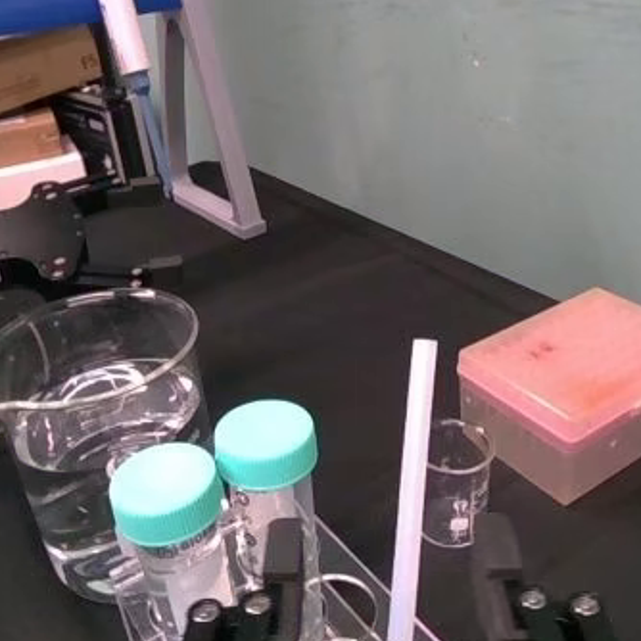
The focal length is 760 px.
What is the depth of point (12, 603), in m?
0.349
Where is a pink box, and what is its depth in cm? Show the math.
Location: (578, 388)
Edges: (543, 312), (639, 455)
Size in the image = √((639 − 543)² + (455 − 312)²) = 172 px
True size ≈ 9.3 cm
Distance = focal length × true size ÷ size in the image = 760 × 9.3 ÷ 172 = 41.1 cm
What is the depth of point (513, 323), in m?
0.542
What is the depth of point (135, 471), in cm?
23.9
